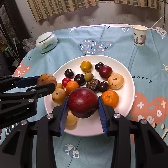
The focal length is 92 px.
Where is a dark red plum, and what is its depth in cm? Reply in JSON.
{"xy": [83, 102], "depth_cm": 9.7}
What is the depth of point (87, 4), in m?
0.712
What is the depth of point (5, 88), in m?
0.115
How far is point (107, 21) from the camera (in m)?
0.891
